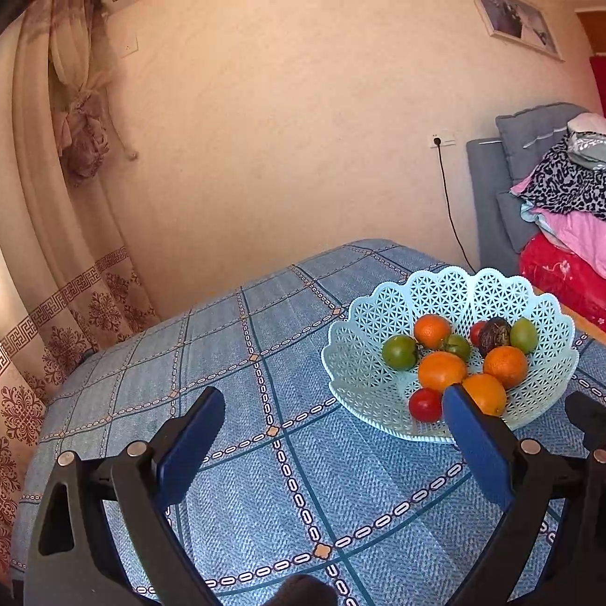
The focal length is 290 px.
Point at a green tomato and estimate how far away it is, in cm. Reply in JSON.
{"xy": [399, 350], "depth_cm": 25.4}
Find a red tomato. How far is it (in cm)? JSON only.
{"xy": [425, 402], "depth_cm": 20.3}
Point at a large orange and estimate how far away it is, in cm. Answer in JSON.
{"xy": [441, 369], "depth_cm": 21.6}
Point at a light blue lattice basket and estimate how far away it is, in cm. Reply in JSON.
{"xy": [376, 392], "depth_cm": 24.3}
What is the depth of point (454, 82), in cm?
108.4
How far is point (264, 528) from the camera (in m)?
0.168
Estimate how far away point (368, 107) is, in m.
1.063
